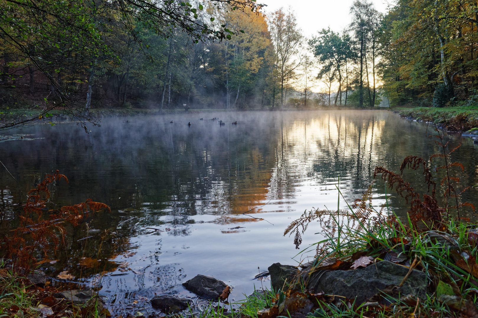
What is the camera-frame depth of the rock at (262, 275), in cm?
344.9
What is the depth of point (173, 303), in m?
2.95
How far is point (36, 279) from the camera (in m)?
3.24
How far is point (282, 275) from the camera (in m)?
2.78
